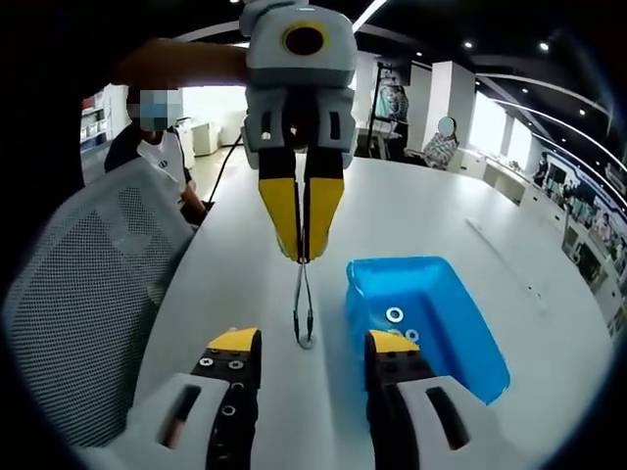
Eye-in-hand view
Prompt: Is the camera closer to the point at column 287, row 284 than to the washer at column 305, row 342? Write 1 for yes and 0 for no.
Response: 0

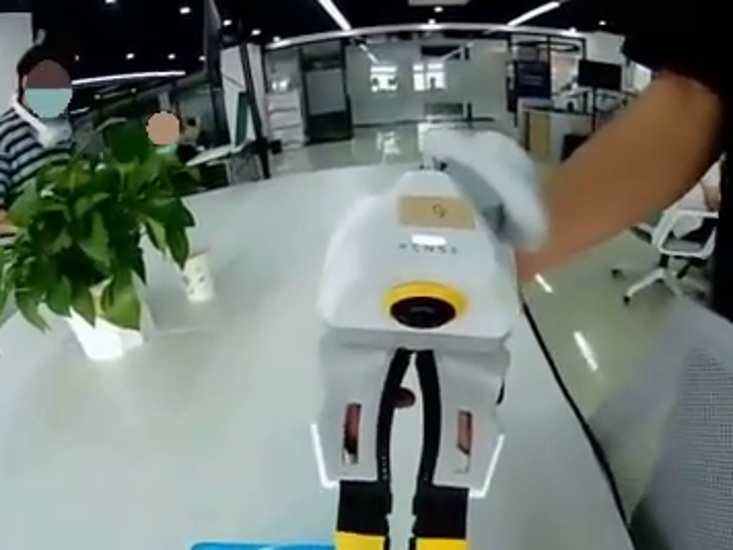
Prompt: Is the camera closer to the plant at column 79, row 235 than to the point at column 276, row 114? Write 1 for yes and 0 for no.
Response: 1

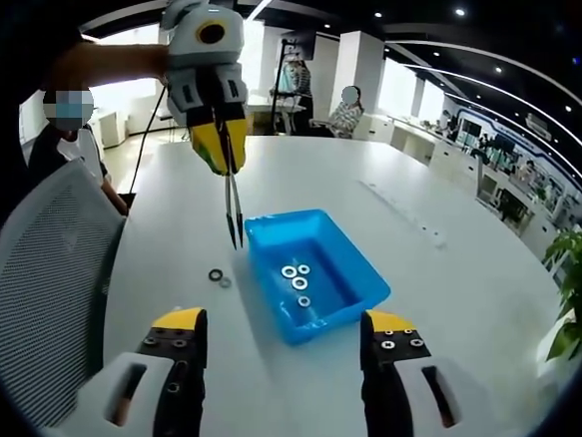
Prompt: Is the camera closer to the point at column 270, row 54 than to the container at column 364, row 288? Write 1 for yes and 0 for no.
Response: 0

